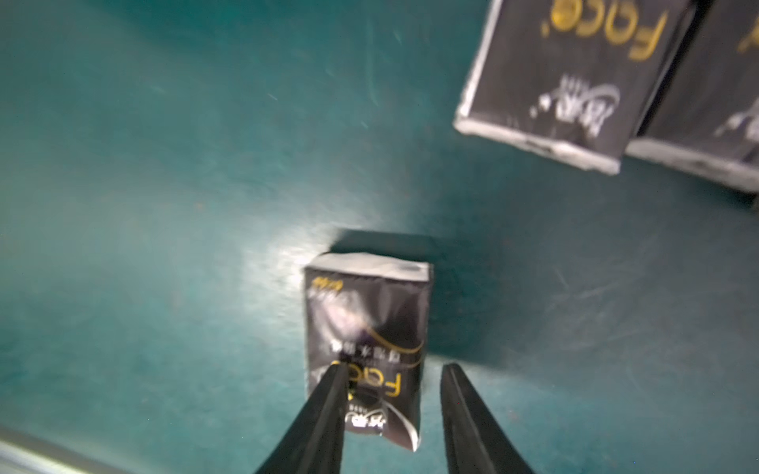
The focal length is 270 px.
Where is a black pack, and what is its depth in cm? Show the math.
Pixel: (367, 293)
Opposite edges: (307, 345), (424, 354)
Size in pixels = √((424 − 307)² + (354 − 345)²) = 117 px
Real size ≈ 4.3 cm
Distance from the camera = focal length × real size ÷ size in pixels = 270 × 4.3 ÷ 117 = 9.9 cm
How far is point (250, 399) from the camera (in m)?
0.140
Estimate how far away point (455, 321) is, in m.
0.113
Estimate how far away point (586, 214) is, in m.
0.097
